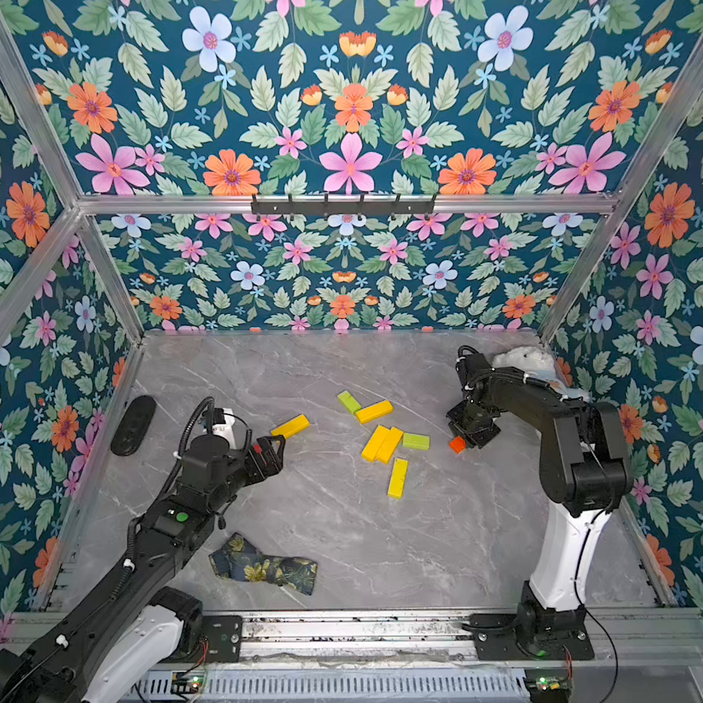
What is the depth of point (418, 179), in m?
0.922
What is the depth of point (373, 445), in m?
0.988
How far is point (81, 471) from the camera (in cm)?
101.1
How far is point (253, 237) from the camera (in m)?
1.034
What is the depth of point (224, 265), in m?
1.089
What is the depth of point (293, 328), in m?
1.254
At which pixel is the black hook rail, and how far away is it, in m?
(290, 207), 0.935 m
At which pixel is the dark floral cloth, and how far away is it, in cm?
(238, 558), 80.6 cm
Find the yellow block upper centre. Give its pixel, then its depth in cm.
(382, 409), 105.4 cm
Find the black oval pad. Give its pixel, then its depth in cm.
(137, 412), 101.4 cm
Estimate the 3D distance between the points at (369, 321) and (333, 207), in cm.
38.4
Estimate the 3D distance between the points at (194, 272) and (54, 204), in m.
0.325
